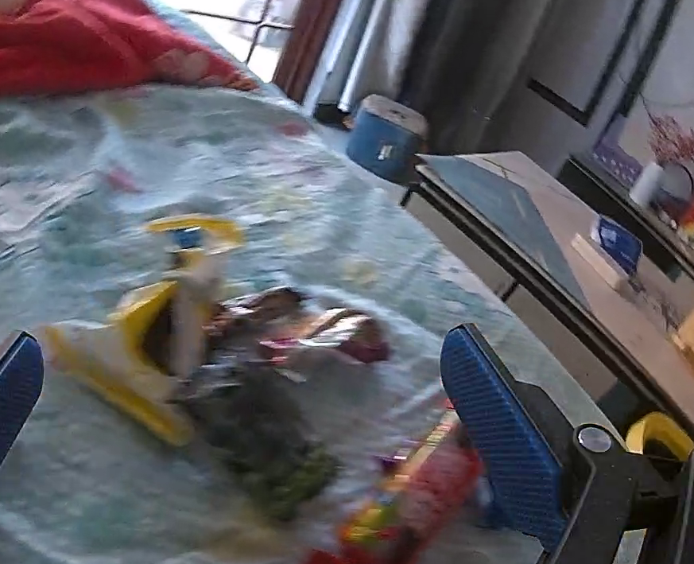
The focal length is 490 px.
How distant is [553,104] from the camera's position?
230.7 cm

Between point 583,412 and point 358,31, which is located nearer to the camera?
point 583,412

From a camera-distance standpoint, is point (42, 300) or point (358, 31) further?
point (358, 31)

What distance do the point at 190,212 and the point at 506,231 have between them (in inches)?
29.94

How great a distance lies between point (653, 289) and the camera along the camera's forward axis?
1120 mm

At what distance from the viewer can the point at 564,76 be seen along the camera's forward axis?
7.292 feet

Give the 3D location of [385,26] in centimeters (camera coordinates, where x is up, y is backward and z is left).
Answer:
(101.7, -180.4, -19.4)

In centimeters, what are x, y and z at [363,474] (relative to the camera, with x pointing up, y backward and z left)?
(-9.3, -22.5, -1.2)

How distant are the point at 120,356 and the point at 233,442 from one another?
0.059 m

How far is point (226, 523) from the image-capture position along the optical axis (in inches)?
6.93

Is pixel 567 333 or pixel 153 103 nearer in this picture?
pixel 153 103

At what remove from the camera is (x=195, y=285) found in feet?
0.714

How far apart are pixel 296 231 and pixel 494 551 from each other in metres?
0.249

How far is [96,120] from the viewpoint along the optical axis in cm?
32.2

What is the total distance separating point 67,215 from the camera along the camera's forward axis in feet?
0.760

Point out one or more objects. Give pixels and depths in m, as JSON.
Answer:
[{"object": "silver-purple wrapper", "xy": [323, 335], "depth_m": 0.257}, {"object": "dark green packet", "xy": [276, 454], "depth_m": 0.192}, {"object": "yellow wrapper", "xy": [140, 367], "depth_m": 0.190}]

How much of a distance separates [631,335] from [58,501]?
974 mm

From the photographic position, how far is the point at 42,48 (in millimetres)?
313
